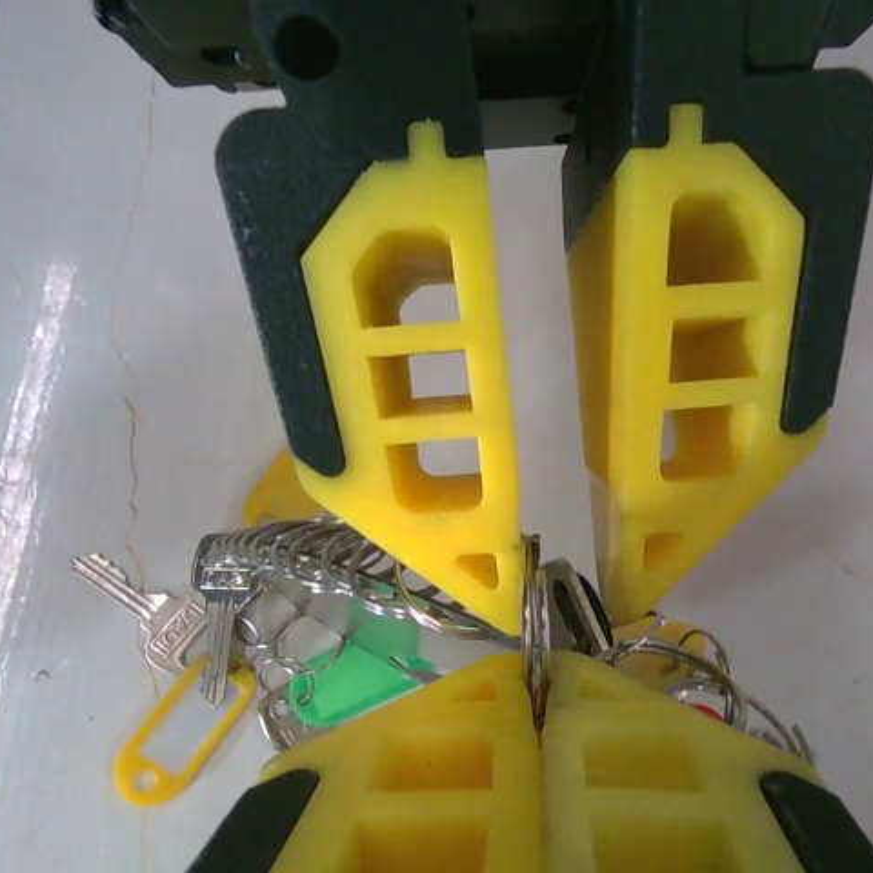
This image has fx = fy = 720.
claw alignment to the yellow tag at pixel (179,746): 110 mm to the left, then 111 mm down.
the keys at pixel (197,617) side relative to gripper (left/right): Left.
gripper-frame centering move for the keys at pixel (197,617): 109 mm to the left, then 82 mm down.
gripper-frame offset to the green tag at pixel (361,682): 57 mm to the left, then 104 mm down, then 102 mm forward.
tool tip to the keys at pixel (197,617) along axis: 107 mm.
